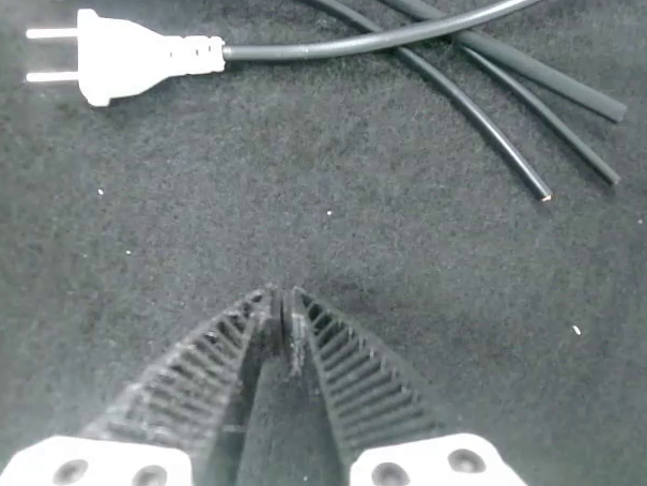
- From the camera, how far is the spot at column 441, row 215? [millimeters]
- 136 mm.
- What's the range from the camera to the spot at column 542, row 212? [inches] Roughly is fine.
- 5 in.
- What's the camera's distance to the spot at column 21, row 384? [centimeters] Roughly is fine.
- 13 cm.
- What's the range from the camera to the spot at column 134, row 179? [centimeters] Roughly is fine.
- 13 cm.
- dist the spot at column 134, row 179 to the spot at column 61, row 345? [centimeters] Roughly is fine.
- 5 cm.
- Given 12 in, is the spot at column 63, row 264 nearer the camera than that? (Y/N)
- Y.
